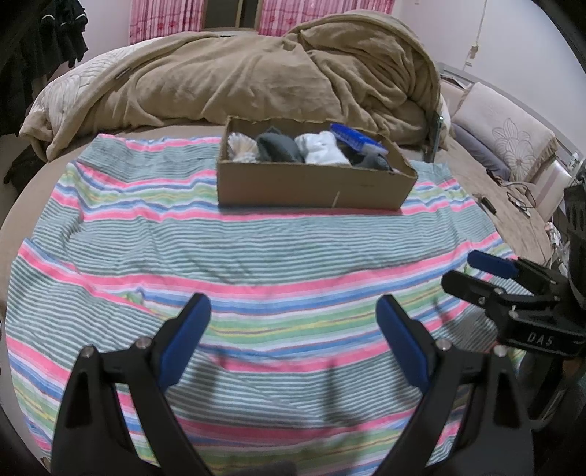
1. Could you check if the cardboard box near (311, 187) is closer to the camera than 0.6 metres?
Yes.
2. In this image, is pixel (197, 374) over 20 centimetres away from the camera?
No.
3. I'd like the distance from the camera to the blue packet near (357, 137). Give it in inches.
~10.0 inches.
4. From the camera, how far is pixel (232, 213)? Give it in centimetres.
~25.7 centimetres.
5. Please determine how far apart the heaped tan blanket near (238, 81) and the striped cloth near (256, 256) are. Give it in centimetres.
~41.9 centimetres.
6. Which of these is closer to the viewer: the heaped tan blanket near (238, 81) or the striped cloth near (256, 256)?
The striped cloth.
